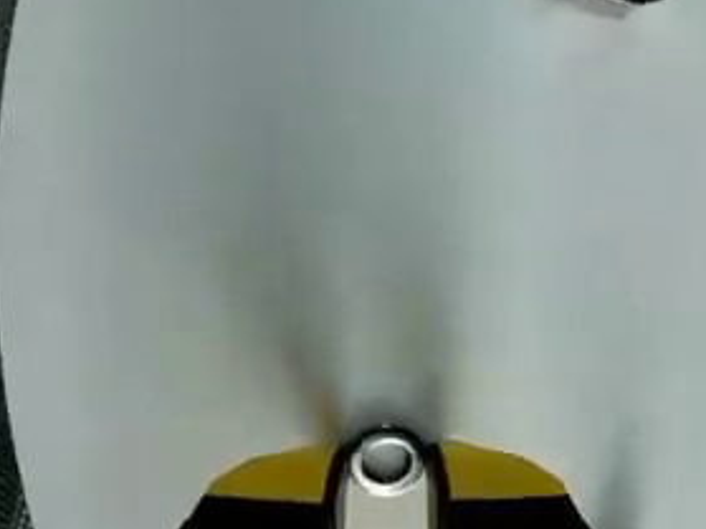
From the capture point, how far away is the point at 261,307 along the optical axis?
127 mm

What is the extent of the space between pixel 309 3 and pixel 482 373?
0.102 m

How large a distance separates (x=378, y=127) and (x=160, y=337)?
0.075 meters

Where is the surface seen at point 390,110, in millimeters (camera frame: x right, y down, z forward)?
(9, -37, 124)

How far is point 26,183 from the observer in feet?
0.414

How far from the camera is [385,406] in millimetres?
128

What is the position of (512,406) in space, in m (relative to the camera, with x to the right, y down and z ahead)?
(0.040, 0.036, 0.128)

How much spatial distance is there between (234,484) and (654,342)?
0.110 metres

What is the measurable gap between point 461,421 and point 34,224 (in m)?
0.123

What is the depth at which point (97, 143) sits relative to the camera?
0.411ft

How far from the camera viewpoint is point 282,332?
0.127m

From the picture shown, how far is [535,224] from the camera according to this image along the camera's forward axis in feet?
0.412

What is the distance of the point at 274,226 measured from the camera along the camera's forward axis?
0.414 feet

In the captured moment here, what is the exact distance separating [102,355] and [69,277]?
0.022 m

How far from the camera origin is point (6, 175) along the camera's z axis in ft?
0.414

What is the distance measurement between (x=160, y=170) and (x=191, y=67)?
2.7 centimetres

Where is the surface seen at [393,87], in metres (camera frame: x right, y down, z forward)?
(0.010, -0.043, 0.124)

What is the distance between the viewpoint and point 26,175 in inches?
4.96
